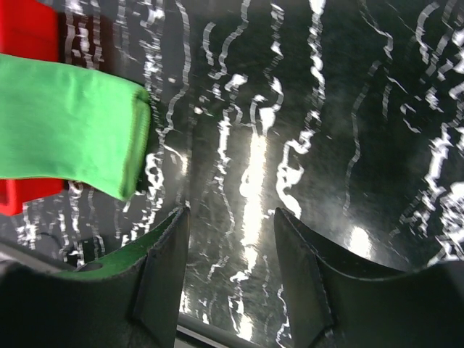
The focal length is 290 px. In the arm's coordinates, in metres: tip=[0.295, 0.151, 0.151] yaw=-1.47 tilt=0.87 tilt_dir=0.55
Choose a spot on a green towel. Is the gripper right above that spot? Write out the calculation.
Green towel: at (75, 122)
Where the gripper would land: (299, 182)
Gap right in the picture ~ -0.253 m
Gap up in the picture ~ 0.063 m
Picture right, in the arm's axes = (cos(yaw), sin(yaw)) = (cos(-1.47), sin(-1.47)) = (0.101, -0.995)
Picture up, in the arm's axes = (-sin(yaw), cos(yaw)) = (0.995, 0.101)
Move = gap right * picture right + gap up * picture up = -0.253 * (0.101, -0.995) + 0.063 * (0.995, 0.101) = (0.037, 0.258) m
Goal = tip + move = (0.295, 0.151) + (0.037, 0.258) = (0.332, 0.409) m
Length of the move = sqrt(0.037**2 + 0.258**2) = 0.261 m
Lined up (within 0.02 m)? 0.261 >= 0.02, so no
